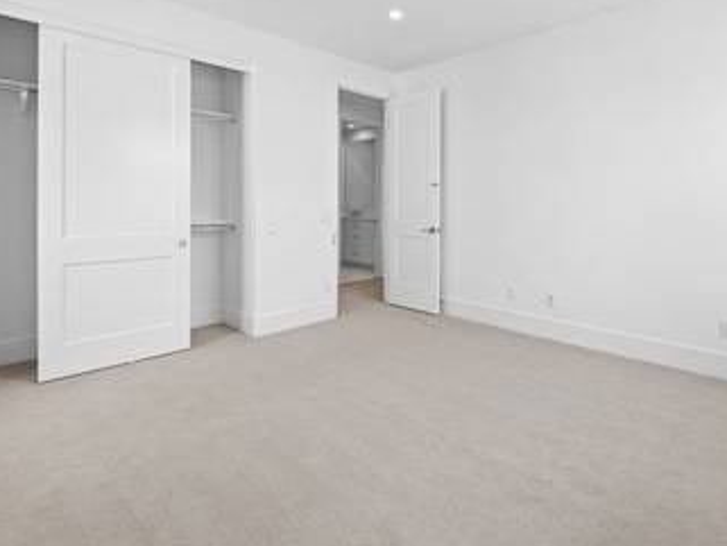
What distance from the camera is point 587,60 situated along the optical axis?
3588 mm

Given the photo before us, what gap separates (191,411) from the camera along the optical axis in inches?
120

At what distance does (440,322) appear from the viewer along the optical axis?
488 centimetres

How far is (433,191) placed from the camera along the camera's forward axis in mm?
5024

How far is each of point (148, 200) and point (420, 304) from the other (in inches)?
112

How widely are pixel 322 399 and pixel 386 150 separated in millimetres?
3288

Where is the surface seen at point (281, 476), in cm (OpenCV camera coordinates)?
(-32, 85, 231)

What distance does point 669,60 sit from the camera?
3.10 m

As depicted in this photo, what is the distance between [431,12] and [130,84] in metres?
2.34

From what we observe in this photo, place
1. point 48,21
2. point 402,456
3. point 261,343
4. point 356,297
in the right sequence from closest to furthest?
1. point 402,456
2. point 48,21
3. point 261,343
4. point 356,297

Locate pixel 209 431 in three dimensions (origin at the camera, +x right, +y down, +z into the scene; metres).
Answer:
(-0.76, 0.79, 2.78)

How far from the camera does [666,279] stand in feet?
11.0

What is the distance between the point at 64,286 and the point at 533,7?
396 centimetres

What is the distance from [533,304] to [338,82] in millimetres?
2936

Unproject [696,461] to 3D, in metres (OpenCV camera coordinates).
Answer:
(1.57, 0.86, 2.19)

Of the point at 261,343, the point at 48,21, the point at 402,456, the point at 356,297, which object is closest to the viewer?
the point at 402,456

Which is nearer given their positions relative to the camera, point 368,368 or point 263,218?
point 368,368

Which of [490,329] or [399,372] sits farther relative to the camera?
[490,329]

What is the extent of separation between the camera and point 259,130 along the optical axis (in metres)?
4.34

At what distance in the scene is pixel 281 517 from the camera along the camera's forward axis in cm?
203

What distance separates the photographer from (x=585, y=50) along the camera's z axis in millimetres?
3595

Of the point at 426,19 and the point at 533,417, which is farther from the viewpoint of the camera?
the point at 426,19

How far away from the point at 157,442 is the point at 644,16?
4177 mm
